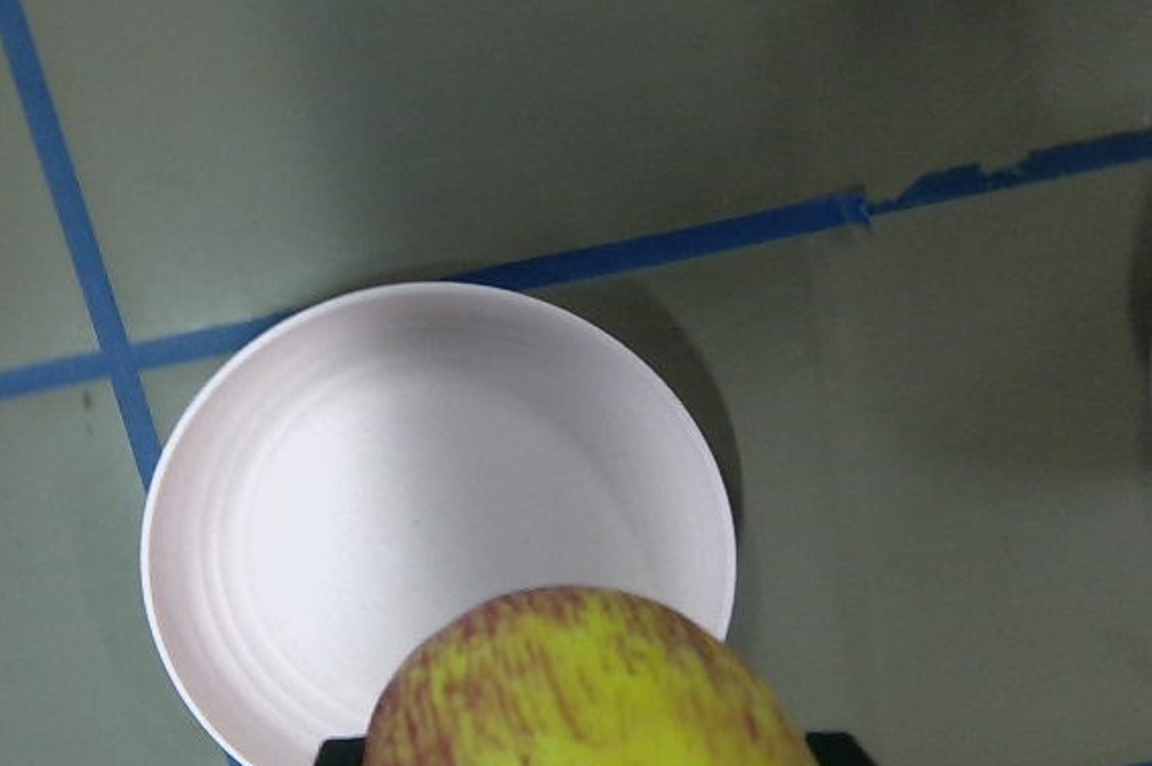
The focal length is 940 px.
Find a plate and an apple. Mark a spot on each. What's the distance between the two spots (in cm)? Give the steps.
Plate: pixel (420, 450), depth ≈ 32.8 cm
Apple: pixel (579, 758), depth ≈ 13.2 cm
Difference across the image ≈ 5.8 cm
Depth difference = 32.8 − 13.2 = 19.6 cm
Distance = √(difference across the image² + depth difference²) = √(5.8² + 19.6²) = 20.4 cm
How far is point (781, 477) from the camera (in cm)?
33.3
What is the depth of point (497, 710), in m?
0.141
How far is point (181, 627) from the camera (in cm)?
32.9
